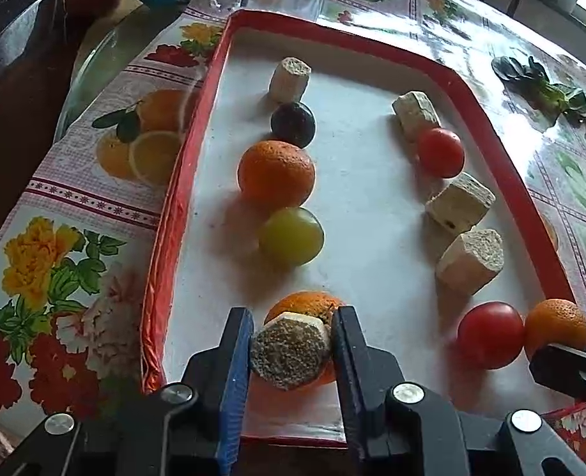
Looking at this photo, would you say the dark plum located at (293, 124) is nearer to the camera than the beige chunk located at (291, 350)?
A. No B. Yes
A. No
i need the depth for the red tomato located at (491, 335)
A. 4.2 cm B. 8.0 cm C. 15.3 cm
C. 15.3 cm
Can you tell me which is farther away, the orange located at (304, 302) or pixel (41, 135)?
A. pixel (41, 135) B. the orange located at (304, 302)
A. pixel (41, 135)
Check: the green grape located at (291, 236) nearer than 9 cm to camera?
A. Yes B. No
B. No
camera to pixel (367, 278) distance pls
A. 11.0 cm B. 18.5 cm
B. 18.5 cm
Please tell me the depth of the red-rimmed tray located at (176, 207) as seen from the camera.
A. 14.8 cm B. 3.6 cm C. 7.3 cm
A. 14.8 cm
